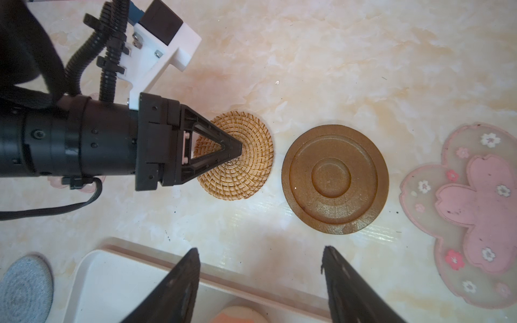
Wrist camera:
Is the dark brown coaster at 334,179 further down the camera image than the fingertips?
No.

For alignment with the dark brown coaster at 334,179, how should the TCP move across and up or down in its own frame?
To center the dark brown coaster at 334,179 on the tool axis, the gripper moves 3.2 inches to the right and 0.8 inches down.

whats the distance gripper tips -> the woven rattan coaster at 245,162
The distance from the fingertips to the woven rattan coaster at 245,162 is 5.4 inches.

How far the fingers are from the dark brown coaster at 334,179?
The dark brown coaster at 334,179 sits 5.3 inches from the gripper's fingertips.

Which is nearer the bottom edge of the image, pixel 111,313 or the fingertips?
Pixel 111,313 is nearer the bottom of the image than the fingertips.

